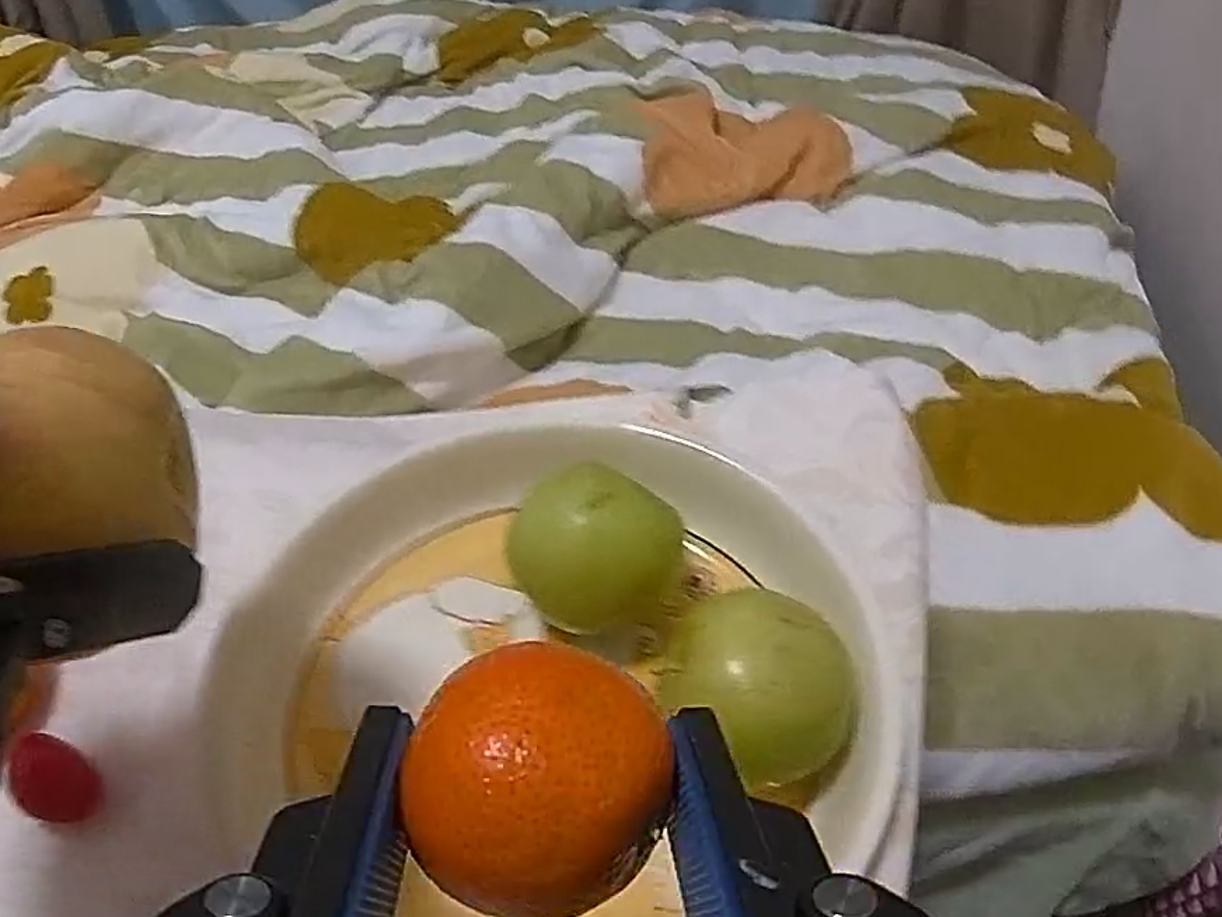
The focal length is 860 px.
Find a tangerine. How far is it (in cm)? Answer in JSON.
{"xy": [534, 778], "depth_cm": 9.6}
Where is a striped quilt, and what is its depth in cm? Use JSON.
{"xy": [379, 204], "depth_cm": 71.8}
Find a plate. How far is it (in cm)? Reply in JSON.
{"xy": [387, 589], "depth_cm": 28.9}
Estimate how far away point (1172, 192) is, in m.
0.761
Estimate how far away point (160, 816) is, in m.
0.251
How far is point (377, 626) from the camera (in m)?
0.281
